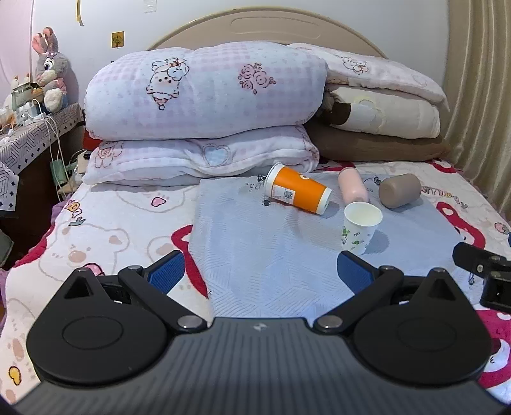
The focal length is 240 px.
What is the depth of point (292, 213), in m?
0.509
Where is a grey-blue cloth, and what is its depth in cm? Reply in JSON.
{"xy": [265, 257], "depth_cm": 41.1}
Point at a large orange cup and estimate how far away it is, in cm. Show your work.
Location: (288, 186)
Edges: (266, 176), (328, 200)
Apparent size = sqrt((328 - 266)^2 + (200 - 176)^2) = 66 px
Actual size: about 14.0 cm
Depth = focal length * actual size / apparent size = 240 * 14.0 / 66 = 50.9 cm
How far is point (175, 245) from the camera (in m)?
0.451
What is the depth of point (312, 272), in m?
0.385
